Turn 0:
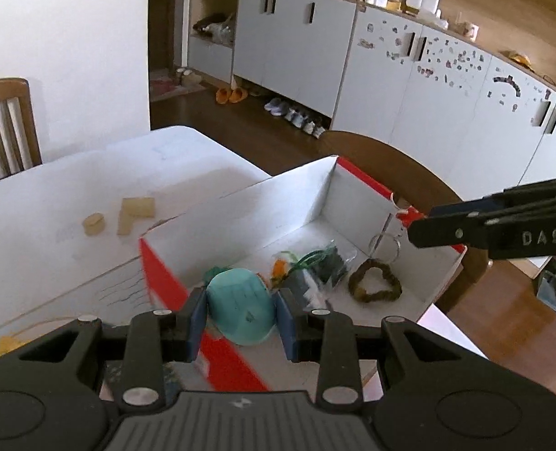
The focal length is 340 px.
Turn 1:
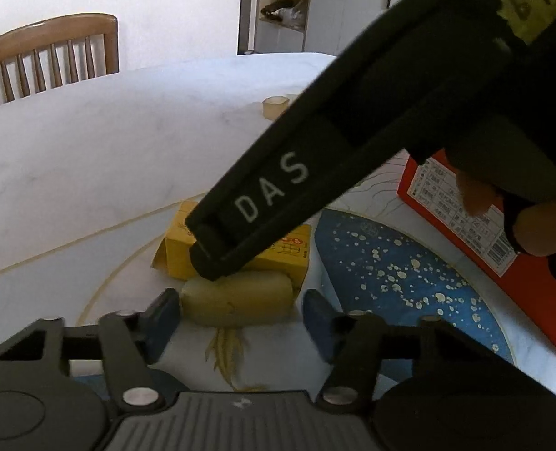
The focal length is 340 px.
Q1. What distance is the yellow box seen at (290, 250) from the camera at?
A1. It's 0.16 metres away.

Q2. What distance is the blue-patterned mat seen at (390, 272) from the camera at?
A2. Depth: 0.21 metres.

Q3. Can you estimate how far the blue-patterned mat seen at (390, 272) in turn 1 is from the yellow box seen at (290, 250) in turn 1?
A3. Just about 0.08 metres.

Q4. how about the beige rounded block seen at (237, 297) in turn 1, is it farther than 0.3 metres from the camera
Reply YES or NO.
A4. NO.

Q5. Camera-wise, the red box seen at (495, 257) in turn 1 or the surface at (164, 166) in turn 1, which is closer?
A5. The nearer one is the red box seen at (495, 257) in turn 1.

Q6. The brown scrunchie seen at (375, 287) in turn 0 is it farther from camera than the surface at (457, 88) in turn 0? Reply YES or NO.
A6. NO.

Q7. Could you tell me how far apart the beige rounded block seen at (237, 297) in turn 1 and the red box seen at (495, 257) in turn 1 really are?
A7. The distance is about 0.18 metres.

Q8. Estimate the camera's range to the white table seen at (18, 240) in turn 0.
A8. 0.38 metres from the camera.

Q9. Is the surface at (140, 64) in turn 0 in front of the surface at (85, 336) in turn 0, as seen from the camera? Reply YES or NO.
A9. NO.

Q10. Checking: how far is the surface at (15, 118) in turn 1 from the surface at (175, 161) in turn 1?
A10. About 0.23 metres, straight-line.

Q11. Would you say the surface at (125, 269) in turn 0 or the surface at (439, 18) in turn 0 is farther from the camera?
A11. The surface at (439, 18) in turn 0 is the farther one.

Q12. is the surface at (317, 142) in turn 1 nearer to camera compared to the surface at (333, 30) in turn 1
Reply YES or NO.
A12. YES.

